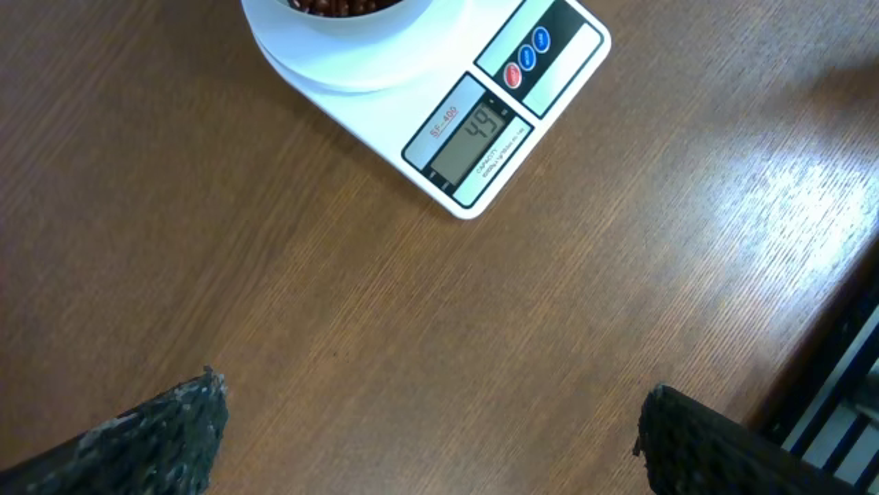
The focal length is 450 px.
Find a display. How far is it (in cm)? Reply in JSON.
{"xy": [481, 128], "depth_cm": 27.9}
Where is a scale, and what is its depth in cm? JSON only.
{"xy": [447, 77], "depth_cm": 27.7}
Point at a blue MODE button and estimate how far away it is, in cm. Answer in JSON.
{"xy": [541, 40], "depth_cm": 28.0}
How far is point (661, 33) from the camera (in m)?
0.297
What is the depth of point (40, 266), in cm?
30.5
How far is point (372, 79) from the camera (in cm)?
26.6
